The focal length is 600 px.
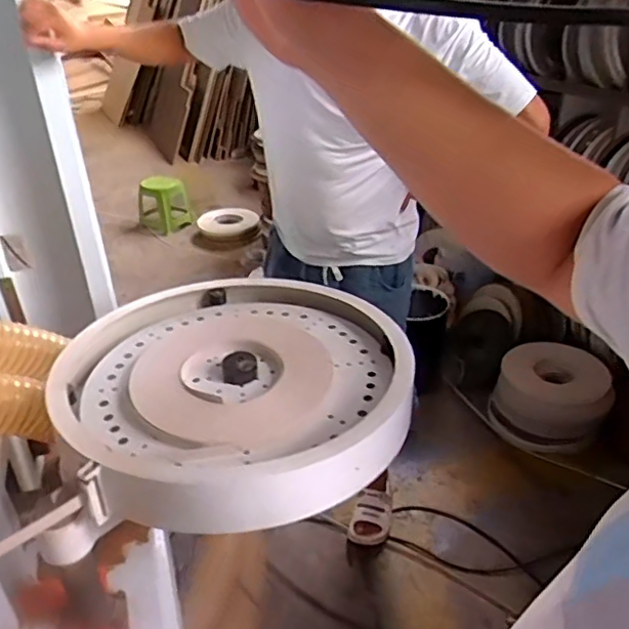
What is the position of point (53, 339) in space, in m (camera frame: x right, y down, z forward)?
(-0.554, 0.053, 1.275)

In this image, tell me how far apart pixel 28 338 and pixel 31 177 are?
465 mm

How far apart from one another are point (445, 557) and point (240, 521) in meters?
1.16

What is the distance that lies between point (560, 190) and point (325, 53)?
0.642 feet

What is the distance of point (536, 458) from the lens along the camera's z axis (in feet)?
7.23

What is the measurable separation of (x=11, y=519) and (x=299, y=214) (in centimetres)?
85.2

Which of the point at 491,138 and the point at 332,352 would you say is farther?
the point at 332,352

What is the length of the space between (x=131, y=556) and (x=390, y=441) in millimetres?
593

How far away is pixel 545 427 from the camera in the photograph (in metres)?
2.25

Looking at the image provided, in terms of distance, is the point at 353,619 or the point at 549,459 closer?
the point at 353,619

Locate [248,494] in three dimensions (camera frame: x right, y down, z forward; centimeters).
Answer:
(-9.7, 26.5, 88.3)

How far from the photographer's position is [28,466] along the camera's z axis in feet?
3.88

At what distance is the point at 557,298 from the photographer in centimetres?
47.1

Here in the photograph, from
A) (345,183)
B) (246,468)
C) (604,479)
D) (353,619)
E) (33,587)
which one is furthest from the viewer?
(604,479)

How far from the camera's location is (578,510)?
2.02 metres

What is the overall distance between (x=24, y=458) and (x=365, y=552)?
1059 millimetres

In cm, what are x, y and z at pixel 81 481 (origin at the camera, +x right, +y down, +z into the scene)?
(-33.5, 24.1, 86.4)

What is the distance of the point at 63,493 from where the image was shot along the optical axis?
87.3 centimetres

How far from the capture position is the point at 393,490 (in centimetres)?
205.7

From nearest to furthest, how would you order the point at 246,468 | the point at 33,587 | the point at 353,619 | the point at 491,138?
the point at 491,138, the point at 246,468, the point at 33,587, the point at 353,619

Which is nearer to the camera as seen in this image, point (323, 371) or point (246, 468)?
point (246, 468)

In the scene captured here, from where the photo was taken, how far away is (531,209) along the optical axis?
430 millimetres

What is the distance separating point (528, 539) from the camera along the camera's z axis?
1.96 metres
